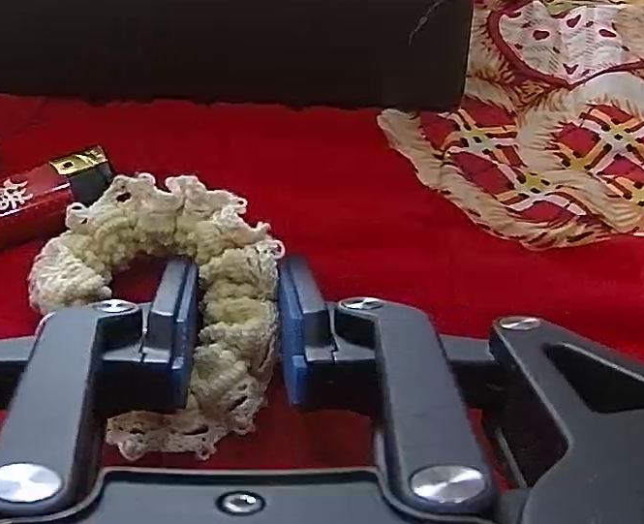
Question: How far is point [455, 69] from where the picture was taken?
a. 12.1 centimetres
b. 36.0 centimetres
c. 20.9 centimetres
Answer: c. 20.9 centimetres

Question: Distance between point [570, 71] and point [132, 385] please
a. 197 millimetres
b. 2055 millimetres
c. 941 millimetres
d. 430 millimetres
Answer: a. 197 millimetres

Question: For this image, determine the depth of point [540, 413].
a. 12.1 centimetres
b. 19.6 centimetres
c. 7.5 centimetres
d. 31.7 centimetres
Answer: c. 7.5 centimetres

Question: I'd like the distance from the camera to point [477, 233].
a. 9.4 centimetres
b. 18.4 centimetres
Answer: b. 18.4 centimetres

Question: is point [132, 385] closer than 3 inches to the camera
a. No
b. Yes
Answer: a. No

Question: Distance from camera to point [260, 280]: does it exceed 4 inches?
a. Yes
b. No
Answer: a. Yes

